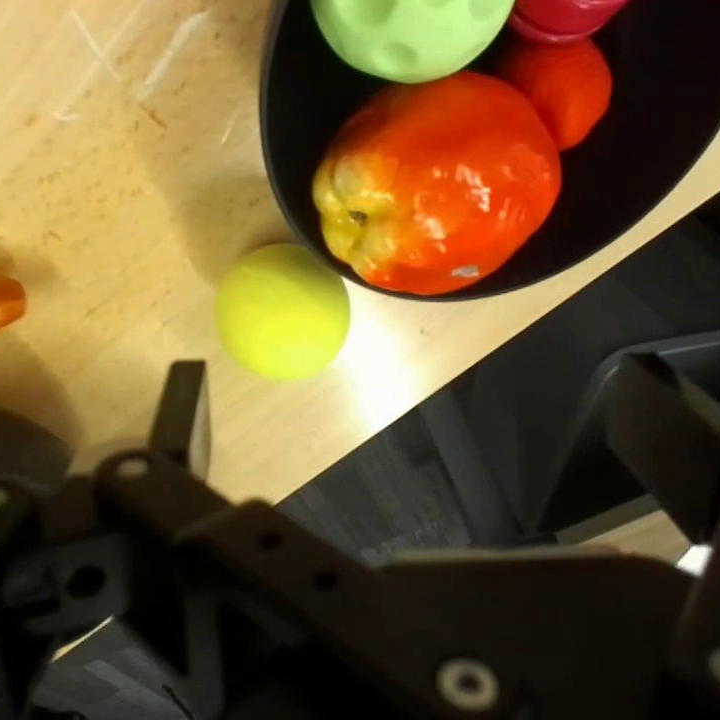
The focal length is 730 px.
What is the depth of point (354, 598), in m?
0.077
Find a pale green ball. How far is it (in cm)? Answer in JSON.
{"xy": [412, 34], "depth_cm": 22.1}
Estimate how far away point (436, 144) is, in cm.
23.2
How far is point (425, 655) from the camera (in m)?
0.070
